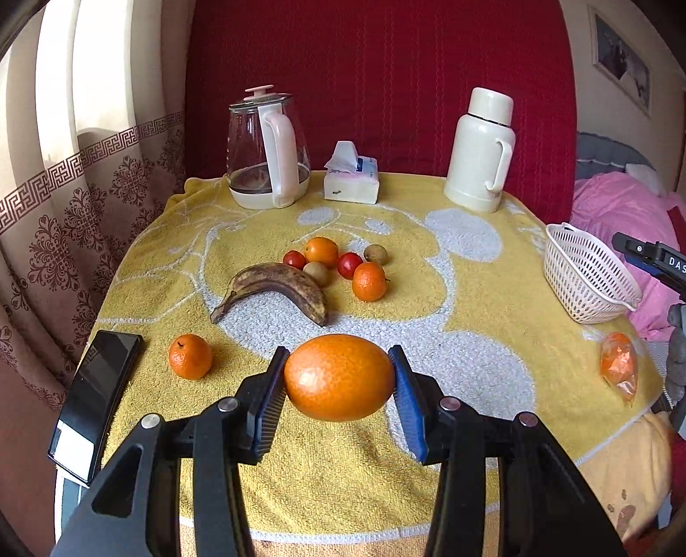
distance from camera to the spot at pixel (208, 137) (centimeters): 84.5
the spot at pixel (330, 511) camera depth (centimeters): 12.6
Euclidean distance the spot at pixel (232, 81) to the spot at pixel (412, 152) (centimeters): 73.1
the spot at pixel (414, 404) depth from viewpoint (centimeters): 7.6
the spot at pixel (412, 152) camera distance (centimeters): 89.7
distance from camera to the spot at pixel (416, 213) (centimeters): 43.5
